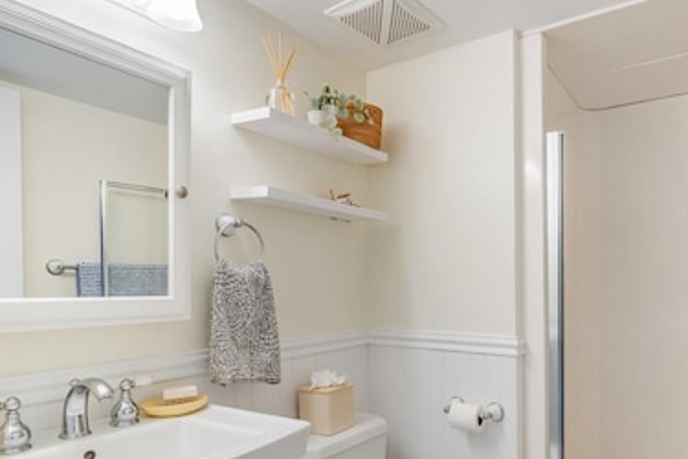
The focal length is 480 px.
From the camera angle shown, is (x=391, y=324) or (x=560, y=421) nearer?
(x=560, y=421)

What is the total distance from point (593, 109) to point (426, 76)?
111cm

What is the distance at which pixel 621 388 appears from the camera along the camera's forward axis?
234cm

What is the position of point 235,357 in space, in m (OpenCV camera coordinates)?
(-0.31, 0.39, 1.49)

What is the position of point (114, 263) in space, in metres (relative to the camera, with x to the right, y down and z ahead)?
(-0.58, 0.10, 1.34)

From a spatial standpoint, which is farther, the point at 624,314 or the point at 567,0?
the point at 624,314

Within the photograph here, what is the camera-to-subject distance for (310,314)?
1.91 m

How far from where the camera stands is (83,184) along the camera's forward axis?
1323 millimetres

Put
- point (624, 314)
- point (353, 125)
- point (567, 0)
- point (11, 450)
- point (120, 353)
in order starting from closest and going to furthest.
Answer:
point (11, 450) < point (120, 353) < point (567, 0) < point (353, 125) < point (624, 314)

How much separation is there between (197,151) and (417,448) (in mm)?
1416

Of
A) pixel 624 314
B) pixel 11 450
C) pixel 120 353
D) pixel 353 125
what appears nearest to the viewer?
pixel 11 450

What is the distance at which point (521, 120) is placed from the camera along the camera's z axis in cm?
186

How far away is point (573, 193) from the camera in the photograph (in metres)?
2.39

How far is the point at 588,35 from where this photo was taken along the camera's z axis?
5.99 ft

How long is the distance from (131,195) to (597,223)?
7.33 feet

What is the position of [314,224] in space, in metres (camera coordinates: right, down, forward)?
(-0.10, -0.01, 1.96)

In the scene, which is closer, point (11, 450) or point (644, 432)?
point (11, 450)

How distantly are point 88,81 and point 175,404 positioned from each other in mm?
853

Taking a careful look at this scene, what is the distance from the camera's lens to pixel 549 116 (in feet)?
6.64

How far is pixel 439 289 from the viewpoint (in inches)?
77.1

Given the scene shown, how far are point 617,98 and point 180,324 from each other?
2282 mm

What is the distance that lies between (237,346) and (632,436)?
2116 mm

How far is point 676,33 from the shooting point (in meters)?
1.75
